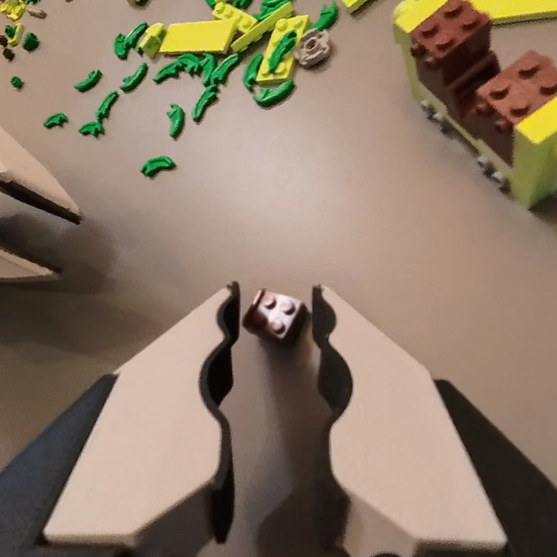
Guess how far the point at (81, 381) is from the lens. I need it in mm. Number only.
193
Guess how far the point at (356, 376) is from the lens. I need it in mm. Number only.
92
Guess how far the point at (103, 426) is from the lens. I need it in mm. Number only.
78
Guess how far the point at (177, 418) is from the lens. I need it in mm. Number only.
80
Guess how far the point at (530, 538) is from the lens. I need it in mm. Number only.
59
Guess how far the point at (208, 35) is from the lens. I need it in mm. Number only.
232
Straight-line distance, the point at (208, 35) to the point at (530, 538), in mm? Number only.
243
